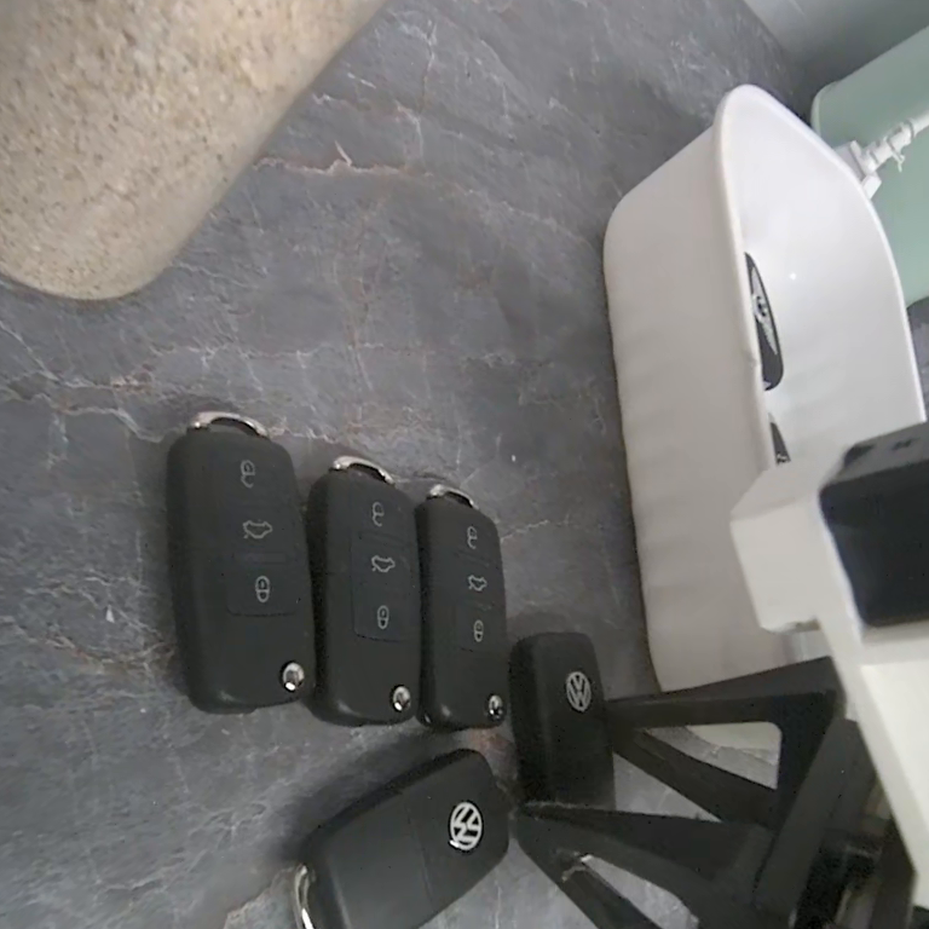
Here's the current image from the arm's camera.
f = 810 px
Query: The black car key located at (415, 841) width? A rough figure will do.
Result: 0.03 m
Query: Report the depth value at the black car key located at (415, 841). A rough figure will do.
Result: 0.21 m
